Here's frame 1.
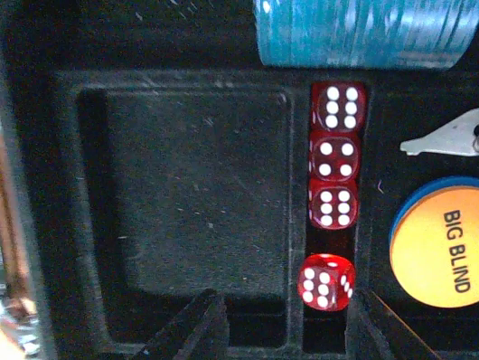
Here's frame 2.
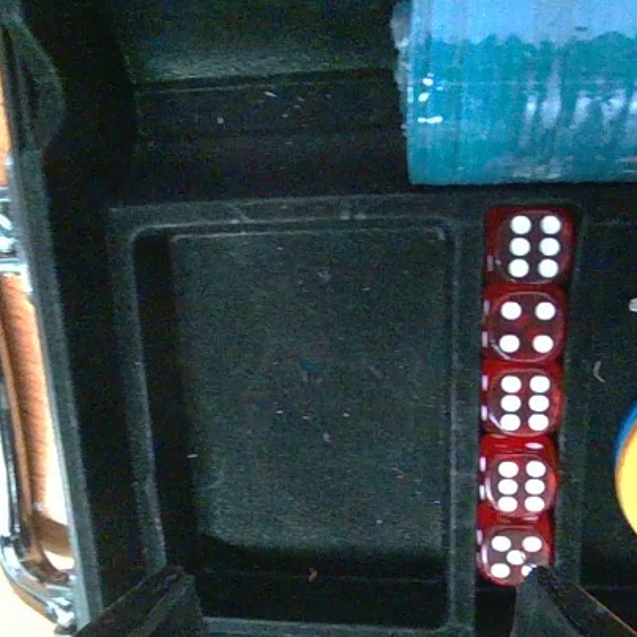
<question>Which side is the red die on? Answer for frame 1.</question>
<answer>right</answer>
